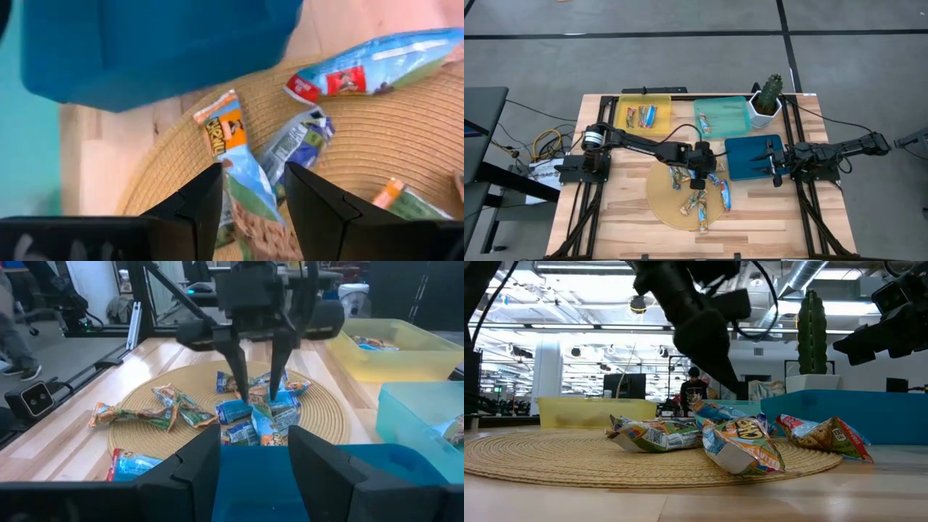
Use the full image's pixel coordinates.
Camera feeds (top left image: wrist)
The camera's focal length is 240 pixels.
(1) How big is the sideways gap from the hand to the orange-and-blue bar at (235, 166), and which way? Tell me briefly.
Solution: Probably 0.009 m left.
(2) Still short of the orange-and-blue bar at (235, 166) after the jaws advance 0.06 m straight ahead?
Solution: no
